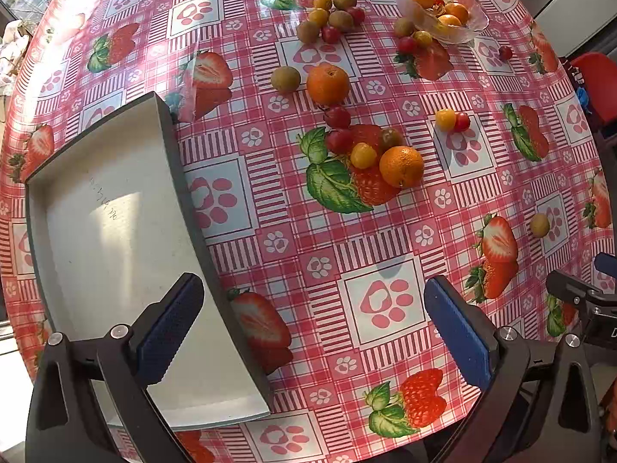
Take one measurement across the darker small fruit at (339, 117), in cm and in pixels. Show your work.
Real size ≈ 2.4 cm
Opposite edges: (323, 117), (350, 117)
Size in pixels = 350 - 323 = 27 px
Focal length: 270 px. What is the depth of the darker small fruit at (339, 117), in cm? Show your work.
Distance from the camera = focal length × real size / size in pixels = 270 × 2.4 / 27 = 24.0 cm
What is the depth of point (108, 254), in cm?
19.7
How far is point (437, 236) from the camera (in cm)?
22.5
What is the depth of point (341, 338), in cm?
20.6
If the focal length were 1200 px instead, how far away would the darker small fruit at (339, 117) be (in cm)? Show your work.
Distance from the camera = focal length × real size / size in pixels = 1200 × 2.4 / 27 = 106.7 cm
